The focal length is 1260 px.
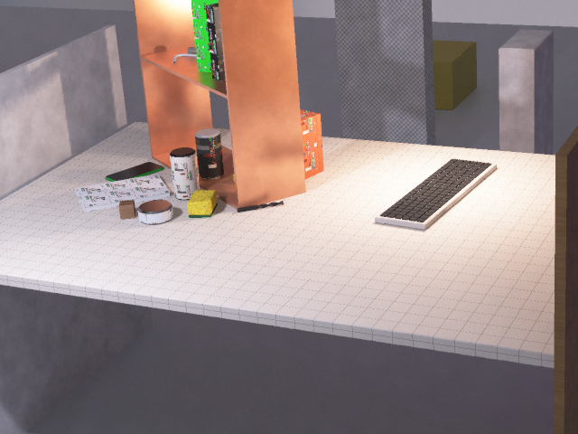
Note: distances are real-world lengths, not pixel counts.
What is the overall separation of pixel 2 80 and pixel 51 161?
320mm

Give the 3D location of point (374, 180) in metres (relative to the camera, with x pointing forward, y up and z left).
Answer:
(3.235, 0.094, -0.219)

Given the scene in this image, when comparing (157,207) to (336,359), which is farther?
(336,359)

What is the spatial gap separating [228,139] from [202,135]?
1.211 ft

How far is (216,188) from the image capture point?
3239 millimetres

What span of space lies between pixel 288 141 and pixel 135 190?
0.435 metres

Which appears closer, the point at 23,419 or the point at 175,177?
the point at 175,177

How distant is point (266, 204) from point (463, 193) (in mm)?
482

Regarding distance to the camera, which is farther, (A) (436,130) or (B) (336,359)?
(A) (436,130)

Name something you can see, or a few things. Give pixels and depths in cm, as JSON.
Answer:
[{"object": "phone", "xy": [135, 172], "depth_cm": 340.0}, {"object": "sponge", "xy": [202, 203], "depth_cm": 306.6}]

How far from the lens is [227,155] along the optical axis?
3476 millimetres

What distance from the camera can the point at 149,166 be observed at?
3433mm

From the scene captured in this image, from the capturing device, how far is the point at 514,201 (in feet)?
9.958

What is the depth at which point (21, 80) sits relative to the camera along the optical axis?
3388 mm

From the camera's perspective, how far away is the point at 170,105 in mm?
3494

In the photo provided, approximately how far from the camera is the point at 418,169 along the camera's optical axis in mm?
3286

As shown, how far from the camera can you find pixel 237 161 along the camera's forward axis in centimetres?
305.9

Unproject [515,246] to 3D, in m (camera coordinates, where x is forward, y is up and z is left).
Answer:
(2.789, -0.065, -0.500)
